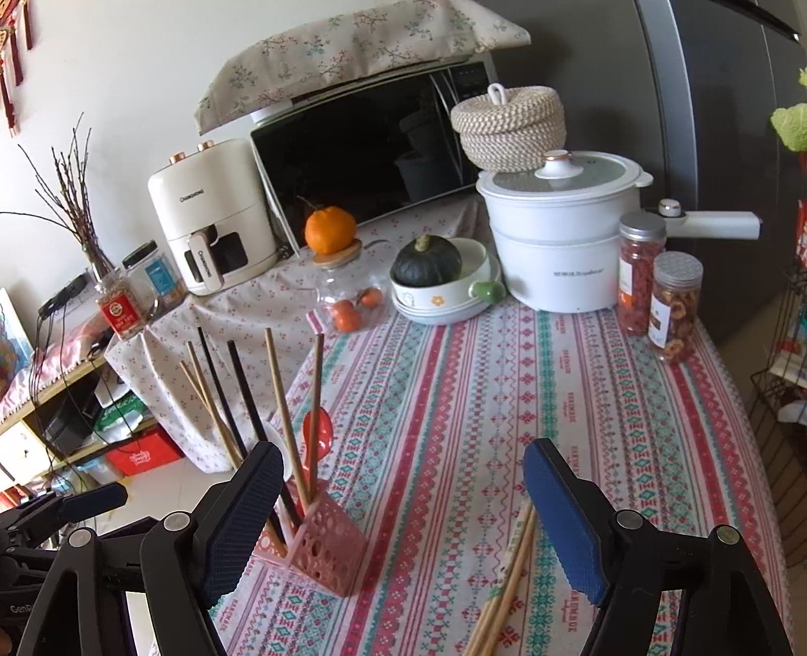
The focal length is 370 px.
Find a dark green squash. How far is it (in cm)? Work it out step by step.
Location: (427, 263)
Opposite edges: (394, 261), (462, 261)
Size in the image = 462 - 394 = 68 px
Actual size ≈ 10.2 cm
Distance from the camera = focal length * actual size / size in the image = 370 * 10.2 / 68 = 55.5 cm
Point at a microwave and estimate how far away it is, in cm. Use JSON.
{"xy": [363, 152], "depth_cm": 61.8}
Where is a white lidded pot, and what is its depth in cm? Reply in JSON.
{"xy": [565, 237], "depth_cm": 41.1}
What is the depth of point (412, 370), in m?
0.504
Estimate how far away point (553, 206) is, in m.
0.391
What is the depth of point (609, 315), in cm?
47.0
